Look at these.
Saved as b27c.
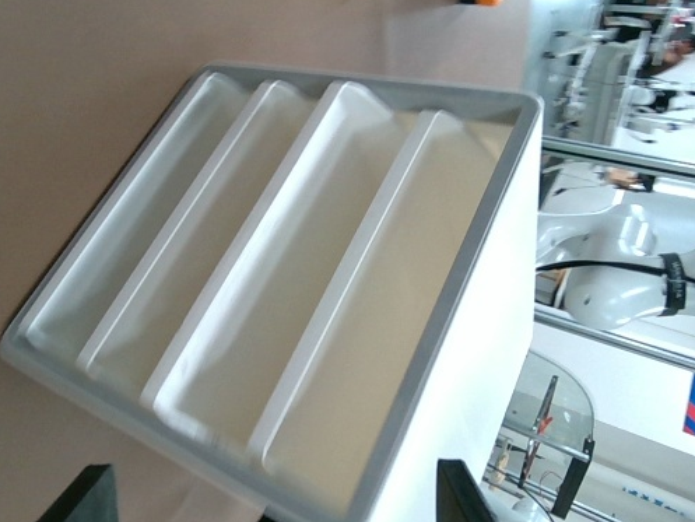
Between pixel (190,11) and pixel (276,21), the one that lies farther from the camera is pixel (276,21).
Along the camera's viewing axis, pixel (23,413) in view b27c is 40 centimeters out.
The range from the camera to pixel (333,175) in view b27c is 39 centimeters.
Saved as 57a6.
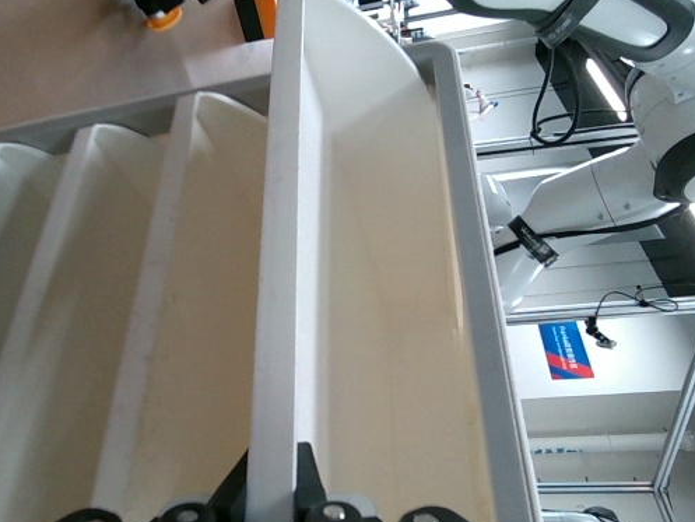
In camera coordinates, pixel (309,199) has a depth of 24 centimeters.
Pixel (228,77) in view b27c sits 45 centimeters from the camera.
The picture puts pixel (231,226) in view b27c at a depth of 41 centimeters.
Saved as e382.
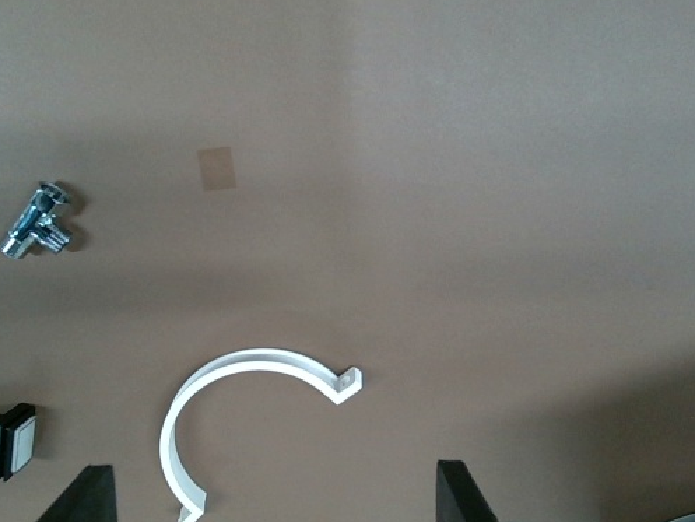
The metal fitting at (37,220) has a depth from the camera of 36 centimeters.
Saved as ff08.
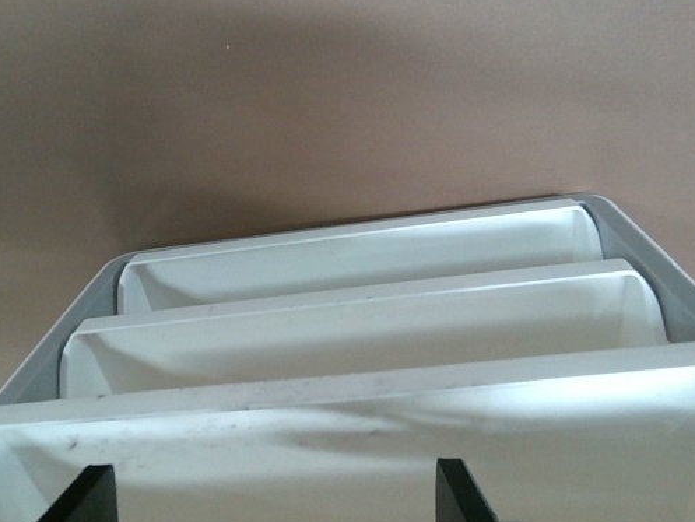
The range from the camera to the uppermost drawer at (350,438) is 18 centimeters.
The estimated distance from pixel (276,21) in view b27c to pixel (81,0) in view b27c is 21 centimeters.
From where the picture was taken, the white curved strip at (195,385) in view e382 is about 41 centimeters away.
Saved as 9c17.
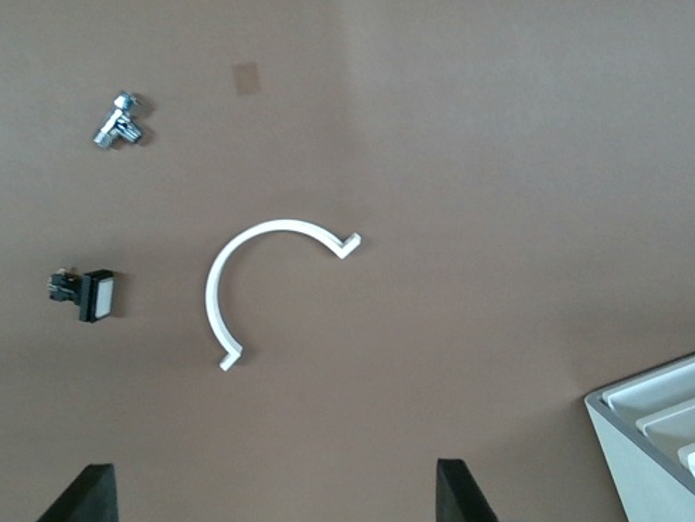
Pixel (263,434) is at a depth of 60 centimeters.
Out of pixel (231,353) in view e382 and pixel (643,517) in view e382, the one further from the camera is pixel (643,517) in view e382.
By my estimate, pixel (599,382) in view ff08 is 17 centimeters from the camera.
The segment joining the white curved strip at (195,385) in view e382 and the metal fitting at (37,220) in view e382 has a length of 17 centimeters.
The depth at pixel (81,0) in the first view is 36 centimeters.
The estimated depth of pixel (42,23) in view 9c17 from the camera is 51 centimeters.
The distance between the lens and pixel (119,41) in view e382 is 35 centimeters.
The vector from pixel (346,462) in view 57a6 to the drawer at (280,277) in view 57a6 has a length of 10 centimeters.
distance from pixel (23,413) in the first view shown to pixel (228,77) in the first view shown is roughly 31 centimeters
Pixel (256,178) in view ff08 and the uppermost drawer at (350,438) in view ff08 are 17 centimeters apart.
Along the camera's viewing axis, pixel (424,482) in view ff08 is 18 centimeters out.
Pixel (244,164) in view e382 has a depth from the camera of 38 centimeters.
